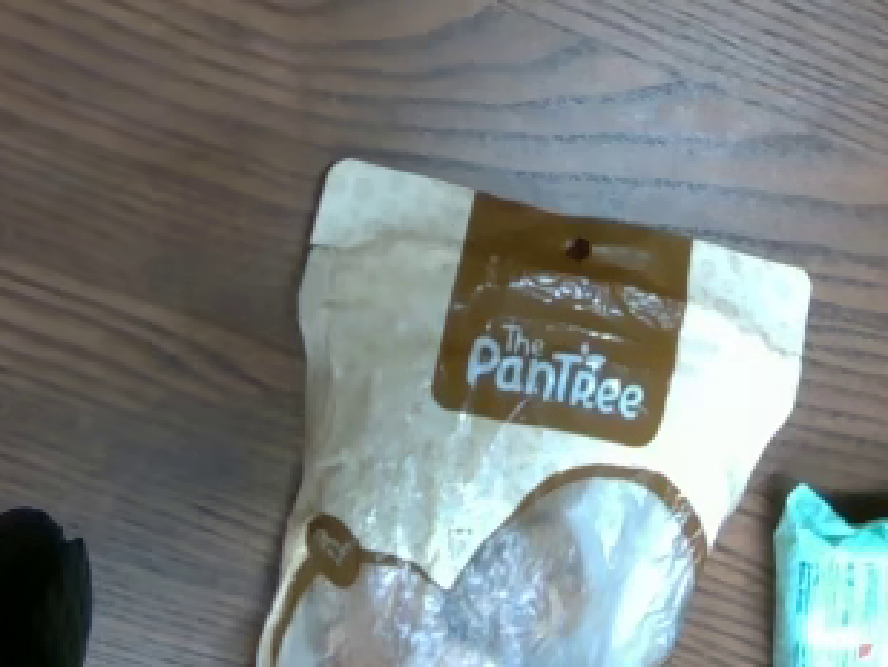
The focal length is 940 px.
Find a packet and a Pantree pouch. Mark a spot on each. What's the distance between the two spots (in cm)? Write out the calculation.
Packet: pixel (886, 585), depth ≈ 28.9 cm
Pantree pouch: pixel (556, 355), depth ≈ 27.0 cm
Gap in the image plane ≈ 12.8 cm
Depth gap = 28.9 - 27.0 = 1.9 cm
Distance = √(gap in the image plane² + depth gap²) = √(12.8² + 1.9²) = 12.9 cm
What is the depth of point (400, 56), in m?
0.288
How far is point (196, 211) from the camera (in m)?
0.283
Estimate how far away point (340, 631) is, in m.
0.268
